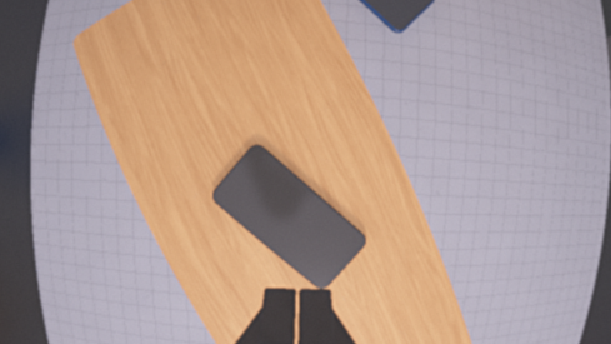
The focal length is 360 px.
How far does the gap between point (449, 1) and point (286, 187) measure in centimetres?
29.2

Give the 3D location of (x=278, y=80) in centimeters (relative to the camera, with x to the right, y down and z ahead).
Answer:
(-2.9, -9.6, 37.6)

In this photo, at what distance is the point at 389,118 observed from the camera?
38.5cm

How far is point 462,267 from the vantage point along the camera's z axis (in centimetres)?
39.8

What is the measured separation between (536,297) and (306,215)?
13.33 inches

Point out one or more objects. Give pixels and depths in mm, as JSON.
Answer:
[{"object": "phone", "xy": [289, 217], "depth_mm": 374}]

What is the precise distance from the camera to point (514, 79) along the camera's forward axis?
392 mm

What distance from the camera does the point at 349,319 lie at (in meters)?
0.392

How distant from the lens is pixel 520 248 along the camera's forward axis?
40.2cm

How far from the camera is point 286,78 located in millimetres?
376

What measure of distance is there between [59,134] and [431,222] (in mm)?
447

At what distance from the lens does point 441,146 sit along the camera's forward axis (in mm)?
389

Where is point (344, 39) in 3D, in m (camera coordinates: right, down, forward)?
(0.042, -0.144, 0.378)

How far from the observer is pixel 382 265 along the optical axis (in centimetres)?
39.1

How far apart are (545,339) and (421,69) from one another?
42.0 centimetres
